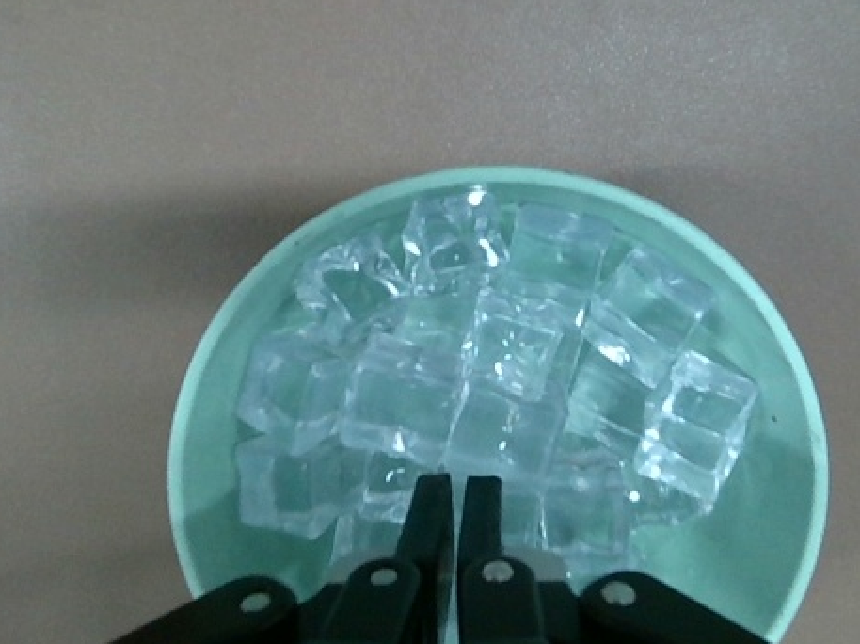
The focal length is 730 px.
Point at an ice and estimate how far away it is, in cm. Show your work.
Position in the image: (650, 305)
Endpoints: (612, 360), (675, 268)
Size in pixels = sqrt((675 - 612)^2 + (360 - 268)^2) = 112 px
True size: about 2.5 cm
Depth = focal length * true size / size in pixels = 730 * 2.5 / 112 = 16.3 cm
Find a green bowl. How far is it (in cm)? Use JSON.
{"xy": [742, 560], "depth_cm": 16.0}
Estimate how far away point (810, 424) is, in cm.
14.2
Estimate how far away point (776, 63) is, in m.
0.187
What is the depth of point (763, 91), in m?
0.188
